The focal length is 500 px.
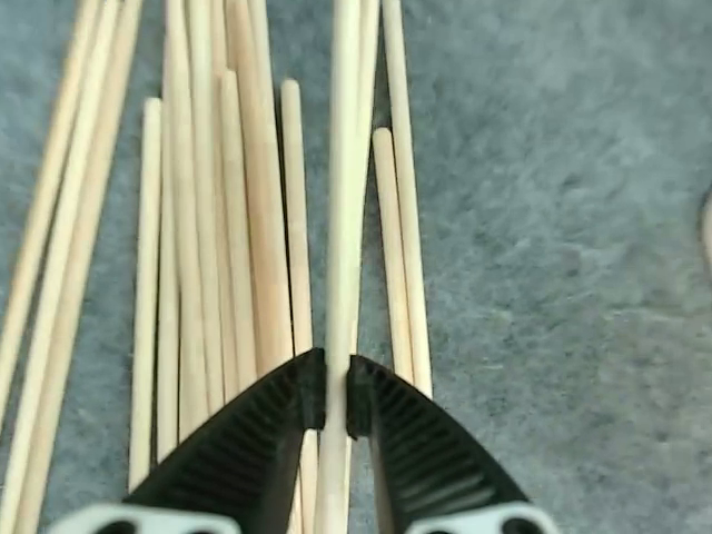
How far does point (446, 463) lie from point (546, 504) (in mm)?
101

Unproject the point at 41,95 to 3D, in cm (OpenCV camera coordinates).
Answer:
(-9.4, -5.0, 14.4)

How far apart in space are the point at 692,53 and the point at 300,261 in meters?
0.142

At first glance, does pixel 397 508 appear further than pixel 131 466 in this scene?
No

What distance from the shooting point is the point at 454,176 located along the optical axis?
15.7 centimetres

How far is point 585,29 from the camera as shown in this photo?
0.514 feet

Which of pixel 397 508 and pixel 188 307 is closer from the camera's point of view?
pixel 397 508

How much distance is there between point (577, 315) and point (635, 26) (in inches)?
3.67

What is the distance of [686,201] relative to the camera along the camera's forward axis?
6.49 inches

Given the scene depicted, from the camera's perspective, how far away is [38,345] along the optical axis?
14.6 cm

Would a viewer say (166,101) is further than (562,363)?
No

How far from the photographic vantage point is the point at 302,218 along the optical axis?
0.490 feet

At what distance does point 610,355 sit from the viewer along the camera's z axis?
166mm

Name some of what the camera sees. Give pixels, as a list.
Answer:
- chopstick (343, 223)

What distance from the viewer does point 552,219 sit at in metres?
0.161

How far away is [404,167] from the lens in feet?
0.501

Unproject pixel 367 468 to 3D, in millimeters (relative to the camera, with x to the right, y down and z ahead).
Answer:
(-1, 63, 158)
